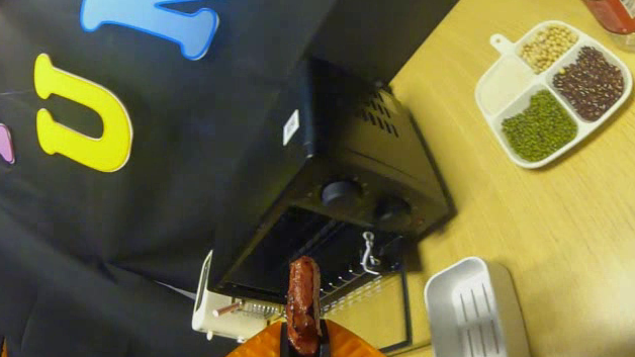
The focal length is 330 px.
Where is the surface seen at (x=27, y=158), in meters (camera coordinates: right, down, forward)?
(-0.807, -0.075, 0.632)

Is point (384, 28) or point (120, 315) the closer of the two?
point (384, 28)

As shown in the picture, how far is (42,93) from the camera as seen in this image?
51.3 centimetres

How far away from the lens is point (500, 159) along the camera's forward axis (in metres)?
0.30

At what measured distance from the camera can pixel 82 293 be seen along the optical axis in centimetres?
87.3

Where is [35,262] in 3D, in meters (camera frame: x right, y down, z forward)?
(-1.060, 0.353, 0.835)

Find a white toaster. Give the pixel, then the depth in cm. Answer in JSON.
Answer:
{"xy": [212, 310], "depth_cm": 63.0}

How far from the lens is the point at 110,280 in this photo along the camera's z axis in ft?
3.22

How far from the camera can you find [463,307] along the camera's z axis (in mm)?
259

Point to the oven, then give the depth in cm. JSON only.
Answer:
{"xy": [347, 187], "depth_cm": 28.8}

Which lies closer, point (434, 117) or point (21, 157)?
point (434, 117)

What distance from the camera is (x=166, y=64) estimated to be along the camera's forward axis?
0.53m

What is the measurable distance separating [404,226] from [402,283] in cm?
7.0

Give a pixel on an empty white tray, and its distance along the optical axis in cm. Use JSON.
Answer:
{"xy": [478, 335], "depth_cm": 22.8}

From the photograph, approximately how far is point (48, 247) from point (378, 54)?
4.134ft

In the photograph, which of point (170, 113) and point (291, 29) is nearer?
point (291, 29)

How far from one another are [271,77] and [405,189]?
38.5 cm

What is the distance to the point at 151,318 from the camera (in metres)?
0.95

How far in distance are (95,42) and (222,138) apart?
364mm

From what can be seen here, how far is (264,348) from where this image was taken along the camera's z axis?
0.10 meters
